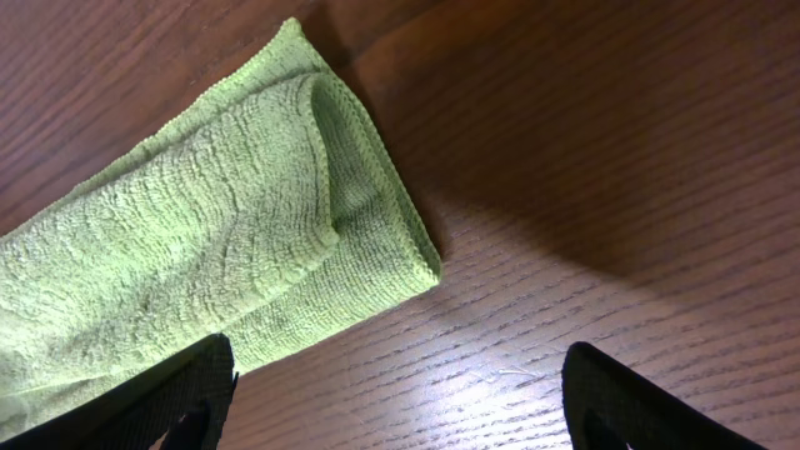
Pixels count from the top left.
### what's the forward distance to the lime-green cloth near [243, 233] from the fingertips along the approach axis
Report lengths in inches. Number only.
2.3

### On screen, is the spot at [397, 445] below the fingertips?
yes

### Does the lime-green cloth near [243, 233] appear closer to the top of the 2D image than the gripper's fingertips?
yes

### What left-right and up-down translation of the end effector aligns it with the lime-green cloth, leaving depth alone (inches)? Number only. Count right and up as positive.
(-2.2, +0.3)

